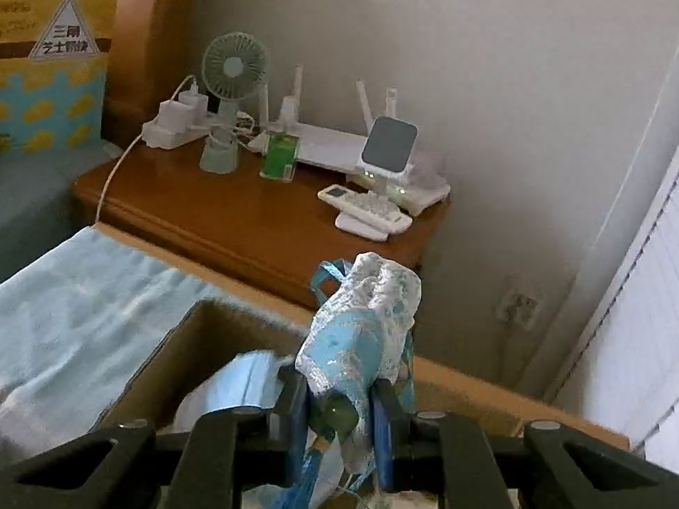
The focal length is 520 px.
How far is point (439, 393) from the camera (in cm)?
31.8
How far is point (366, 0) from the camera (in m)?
0.809
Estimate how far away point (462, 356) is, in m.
1.067
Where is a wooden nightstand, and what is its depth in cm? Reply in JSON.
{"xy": [266, 233], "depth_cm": 66.4}
